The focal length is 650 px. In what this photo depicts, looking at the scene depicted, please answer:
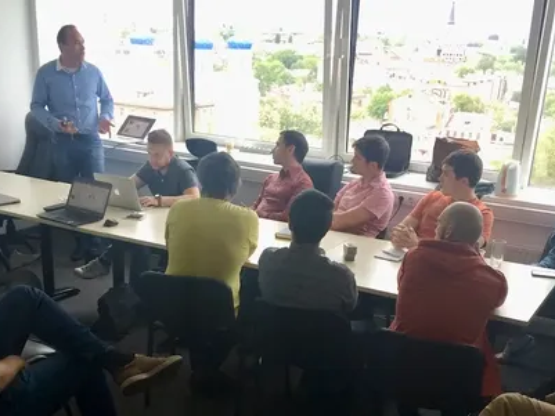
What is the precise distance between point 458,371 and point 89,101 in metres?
3.76

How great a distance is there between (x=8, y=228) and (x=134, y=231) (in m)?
1.95

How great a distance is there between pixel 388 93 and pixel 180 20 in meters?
1.85

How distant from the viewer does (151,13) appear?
5462mm

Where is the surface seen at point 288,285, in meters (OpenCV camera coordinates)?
(0.04, 0.29, 2.44)

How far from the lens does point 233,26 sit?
5.15 m

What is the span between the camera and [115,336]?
3.60 meters

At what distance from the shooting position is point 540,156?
4.26 metres

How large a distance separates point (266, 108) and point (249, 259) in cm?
244

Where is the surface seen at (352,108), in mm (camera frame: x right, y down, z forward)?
(548, -732, 4809)

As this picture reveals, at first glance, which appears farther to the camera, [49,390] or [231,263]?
[231,263]

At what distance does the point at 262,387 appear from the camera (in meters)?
3.14

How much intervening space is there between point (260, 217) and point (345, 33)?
159cm

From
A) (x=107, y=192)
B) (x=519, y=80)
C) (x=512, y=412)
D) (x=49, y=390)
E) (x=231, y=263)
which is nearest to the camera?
(x=512, y=412)

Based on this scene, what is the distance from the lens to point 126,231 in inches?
131

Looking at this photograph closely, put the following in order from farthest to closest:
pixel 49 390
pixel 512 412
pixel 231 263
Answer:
1. pixel 231 263
2. pixel 49 390
3. pixel 512 412

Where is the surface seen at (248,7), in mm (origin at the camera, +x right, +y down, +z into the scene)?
(-225, -1549, 5040)

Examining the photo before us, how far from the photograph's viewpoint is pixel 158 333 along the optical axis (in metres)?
3.59

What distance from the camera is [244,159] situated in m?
4.97

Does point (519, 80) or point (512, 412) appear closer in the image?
point (512, 412)

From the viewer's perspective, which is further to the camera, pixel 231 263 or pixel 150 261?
pixel 150 261

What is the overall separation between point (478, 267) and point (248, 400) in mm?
1288

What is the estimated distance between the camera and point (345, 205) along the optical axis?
12.4ft
